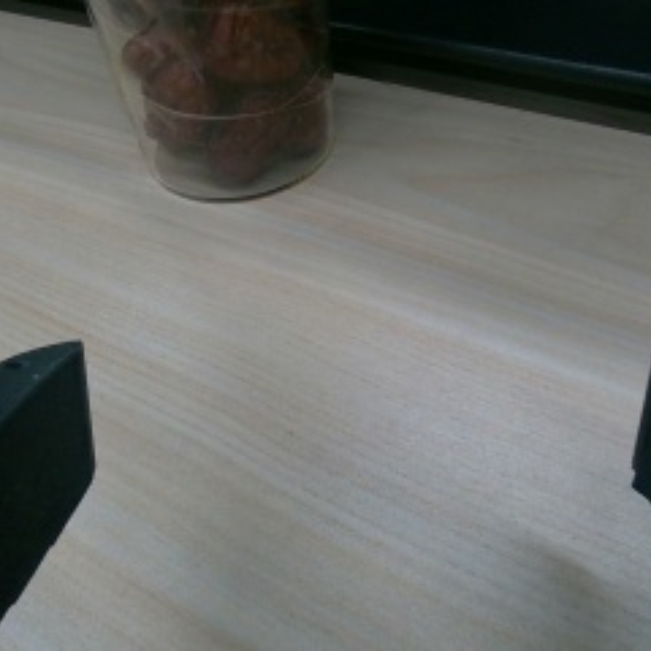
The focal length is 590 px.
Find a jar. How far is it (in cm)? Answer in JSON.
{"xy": [218, 61], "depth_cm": 15.7}
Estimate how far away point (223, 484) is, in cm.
12.6
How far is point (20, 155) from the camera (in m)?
0.216
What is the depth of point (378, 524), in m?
0.117
